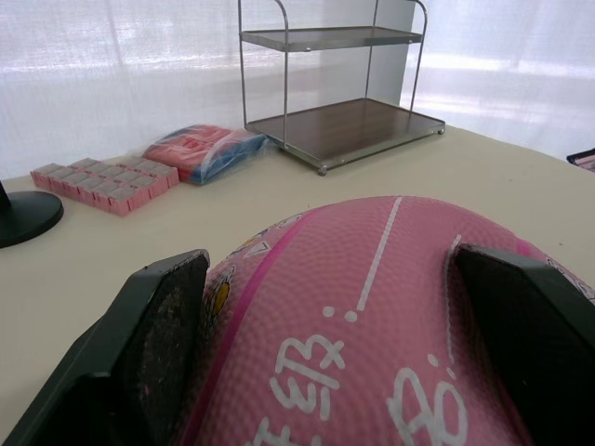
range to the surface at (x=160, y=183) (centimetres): 44.3
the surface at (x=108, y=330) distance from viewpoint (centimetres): 6.0
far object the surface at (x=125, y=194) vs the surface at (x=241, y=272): surface at (x=125, y=194)
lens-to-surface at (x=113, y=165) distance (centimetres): 47.0
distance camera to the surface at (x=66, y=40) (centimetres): 49.4
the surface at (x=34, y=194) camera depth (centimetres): 40.6
